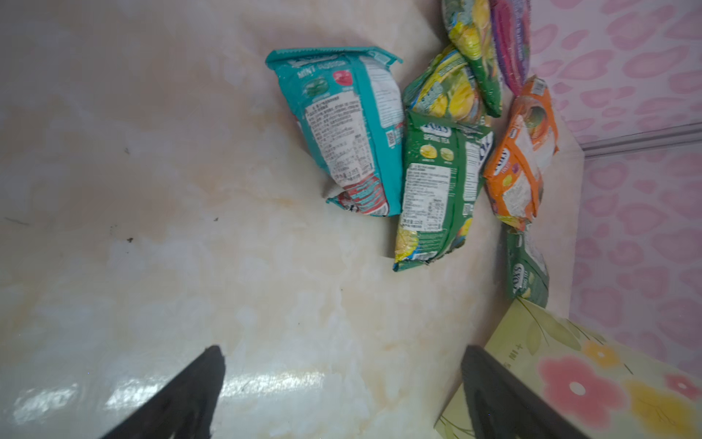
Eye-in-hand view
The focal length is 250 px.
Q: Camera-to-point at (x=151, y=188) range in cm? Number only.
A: 15.1
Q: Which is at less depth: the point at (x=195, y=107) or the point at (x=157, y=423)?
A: point at (x=157, y=423)
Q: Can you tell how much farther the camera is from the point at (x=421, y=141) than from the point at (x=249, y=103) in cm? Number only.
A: 4.6
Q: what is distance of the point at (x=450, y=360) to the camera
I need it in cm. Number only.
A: 32.5
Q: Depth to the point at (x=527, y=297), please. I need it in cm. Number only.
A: 35.8
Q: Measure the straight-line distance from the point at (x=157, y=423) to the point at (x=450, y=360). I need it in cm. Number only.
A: 34.8
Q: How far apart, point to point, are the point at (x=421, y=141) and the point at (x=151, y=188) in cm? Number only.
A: 21.2
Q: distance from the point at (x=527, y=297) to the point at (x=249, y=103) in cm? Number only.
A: 42.5
